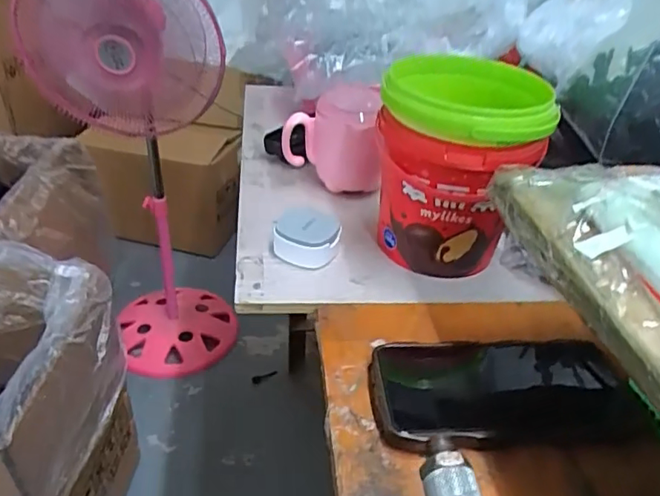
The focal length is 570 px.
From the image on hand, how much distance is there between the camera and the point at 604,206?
298mm

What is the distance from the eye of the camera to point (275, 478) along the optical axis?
1144mm

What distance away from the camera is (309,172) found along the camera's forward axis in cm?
60.3

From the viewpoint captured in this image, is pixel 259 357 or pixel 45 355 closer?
pixel 45 355

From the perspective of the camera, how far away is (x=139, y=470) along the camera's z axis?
1131mm

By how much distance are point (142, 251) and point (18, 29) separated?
2.505ft

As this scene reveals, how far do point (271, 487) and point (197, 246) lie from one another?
780mm

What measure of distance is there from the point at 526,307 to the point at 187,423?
3.109ft

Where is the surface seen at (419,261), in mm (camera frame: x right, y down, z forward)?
(76, 12, 481)

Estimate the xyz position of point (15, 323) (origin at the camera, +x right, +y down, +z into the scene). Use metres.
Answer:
(-0.471, 0.113, 0.847)

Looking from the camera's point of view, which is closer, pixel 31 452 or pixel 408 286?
pixel 408 286

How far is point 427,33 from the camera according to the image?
65.9 cm

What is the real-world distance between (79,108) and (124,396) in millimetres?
538

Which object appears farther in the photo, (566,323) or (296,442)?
(296,442)

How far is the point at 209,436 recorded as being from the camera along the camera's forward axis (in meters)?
1.202

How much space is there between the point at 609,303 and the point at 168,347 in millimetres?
1221

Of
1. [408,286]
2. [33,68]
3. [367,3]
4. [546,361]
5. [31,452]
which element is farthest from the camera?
[33,68]

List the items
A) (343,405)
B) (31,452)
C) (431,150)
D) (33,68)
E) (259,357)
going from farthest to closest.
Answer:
(259,357), (33,68), (31,452), (431,150), (343,405)

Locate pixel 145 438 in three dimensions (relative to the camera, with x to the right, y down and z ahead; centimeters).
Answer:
(-38.3, 39.6, 117.4)

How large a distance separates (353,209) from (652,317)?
1.144 feet

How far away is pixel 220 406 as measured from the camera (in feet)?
4.106

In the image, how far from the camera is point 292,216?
1.717 feet

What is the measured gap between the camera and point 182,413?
1.231m
